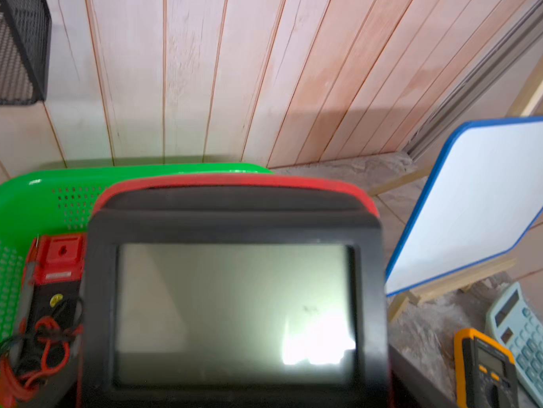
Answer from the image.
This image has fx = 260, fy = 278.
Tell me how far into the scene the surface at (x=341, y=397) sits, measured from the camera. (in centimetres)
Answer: 6.8 centimetres
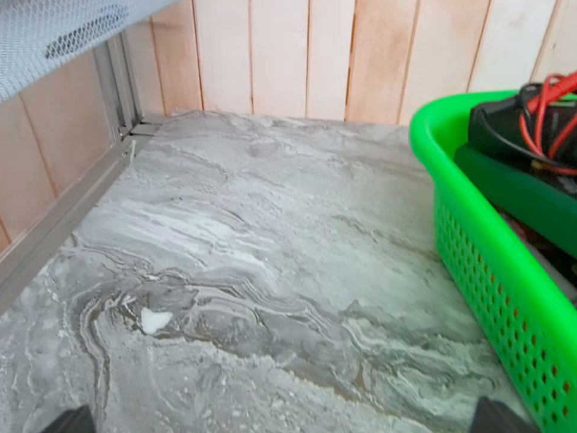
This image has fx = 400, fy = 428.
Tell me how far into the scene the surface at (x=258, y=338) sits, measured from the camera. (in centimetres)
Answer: 25.2 centimetres
